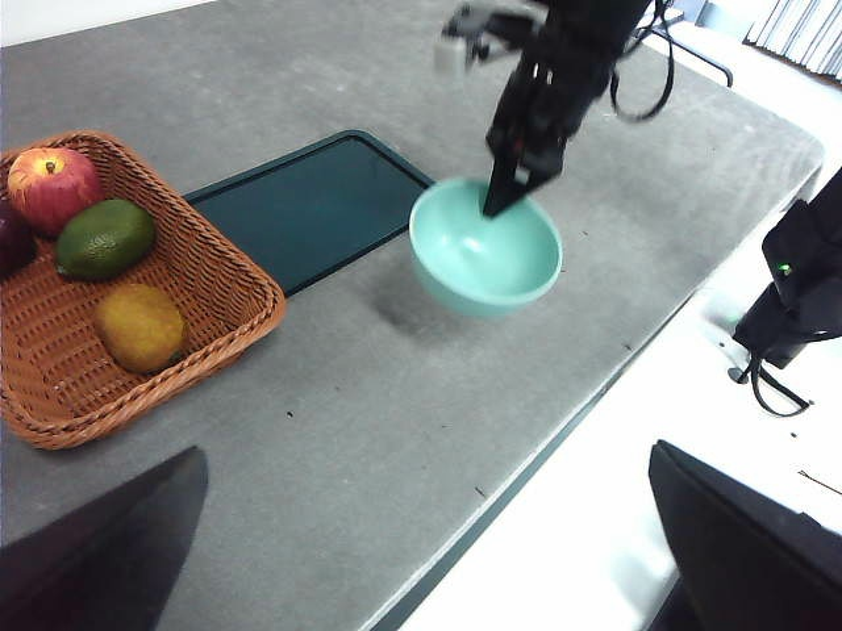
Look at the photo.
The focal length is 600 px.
Which direction, right or left, would a robot push the bowl at pixel (x=483, y=266) to get it to the green fruit at pixel (x=109, y=235)?
Left
Is the gripper's fingertip position short of the green fruit at pixel (x=109, y=235) after moving 10 cm forward? Reply YES or NO.
YES
